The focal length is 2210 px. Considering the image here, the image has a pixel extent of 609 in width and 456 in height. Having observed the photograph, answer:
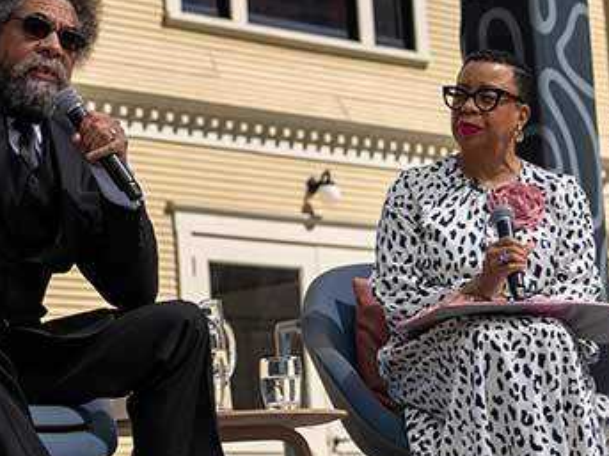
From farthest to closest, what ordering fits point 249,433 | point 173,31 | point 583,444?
1. point 173,31
2. point 249,433
3. point 583,444

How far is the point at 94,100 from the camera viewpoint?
12.0 m

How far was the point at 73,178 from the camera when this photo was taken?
414 centimetres

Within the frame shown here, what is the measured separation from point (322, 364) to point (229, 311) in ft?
24.6

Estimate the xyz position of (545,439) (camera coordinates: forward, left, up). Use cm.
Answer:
(464, -50, -44)

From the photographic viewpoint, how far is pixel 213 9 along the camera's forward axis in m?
13.0

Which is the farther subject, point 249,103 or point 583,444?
point 249,103

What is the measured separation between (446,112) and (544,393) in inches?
370

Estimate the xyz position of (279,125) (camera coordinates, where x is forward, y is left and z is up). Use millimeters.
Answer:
(13110, 147, 610)

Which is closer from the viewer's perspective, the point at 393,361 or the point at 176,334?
the point at 176,334

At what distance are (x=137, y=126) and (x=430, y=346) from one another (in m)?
7.67

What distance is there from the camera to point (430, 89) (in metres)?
14.1

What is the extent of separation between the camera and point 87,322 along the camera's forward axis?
4.00 metres

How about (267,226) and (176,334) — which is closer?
(176,334)

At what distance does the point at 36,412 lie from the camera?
14.0 feet

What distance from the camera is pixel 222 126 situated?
12.8m

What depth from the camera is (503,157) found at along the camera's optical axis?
4958 mm

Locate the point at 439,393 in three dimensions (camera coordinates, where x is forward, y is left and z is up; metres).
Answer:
(4.78, -0.29, -0.35)

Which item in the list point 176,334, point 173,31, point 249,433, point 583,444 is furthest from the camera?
point 173,31

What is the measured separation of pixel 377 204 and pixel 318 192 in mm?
670

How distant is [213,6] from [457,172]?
8160 mm

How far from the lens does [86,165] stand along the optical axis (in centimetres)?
419

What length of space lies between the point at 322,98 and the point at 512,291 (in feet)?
28.4
